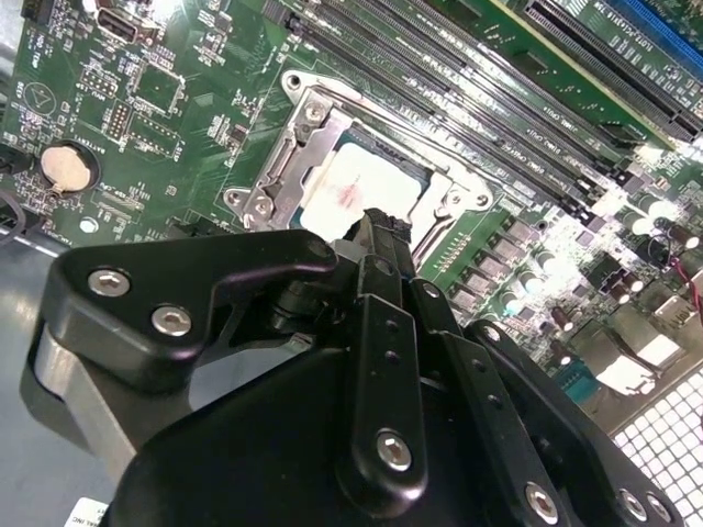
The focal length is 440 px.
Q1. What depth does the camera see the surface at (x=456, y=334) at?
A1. Approx. 10.9 cm

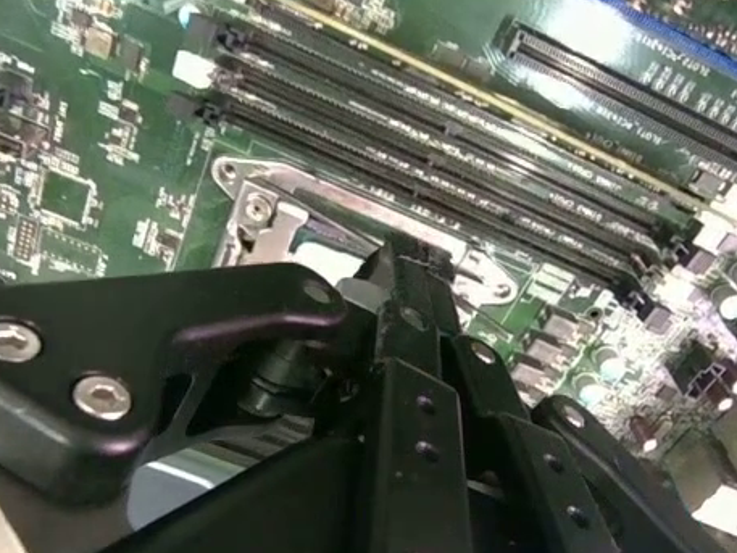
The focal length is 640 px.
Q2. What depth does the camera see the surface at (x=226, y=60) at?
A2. Approx. 17.1 cm

